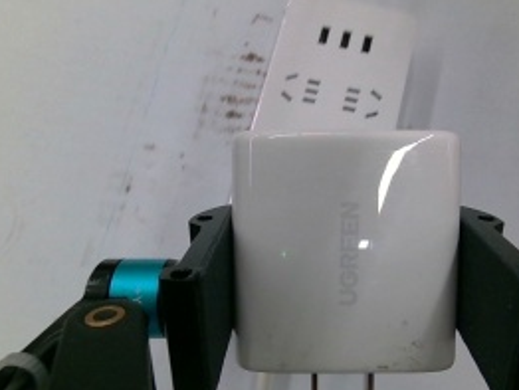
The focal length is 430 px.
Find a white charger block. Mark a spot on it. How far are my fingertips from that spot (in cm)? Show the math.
Where the fingertips would meet: pixel (339, 262), depth ~ 11.4 cm
White charger block: pixel (347, 196), depth ~ 8.0 cm
Ahead = object depth - fingertip depth = 8.0 - 11.4 = -3.4 cm
Right of the fingertips ~ -0.1 cm
Down from the fingertips ~ -1.4 cm
Straight-line distance = sqrt(ahead**2 + right**2 + down**2) = sqrt((-3.4)**2 + (-0.1)**2 + (-1.4)**2) = 3.7 cm
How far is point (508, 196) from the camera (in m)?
0.280
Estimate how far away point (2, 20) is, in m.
0.314
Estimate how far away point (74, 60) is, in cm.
30.6
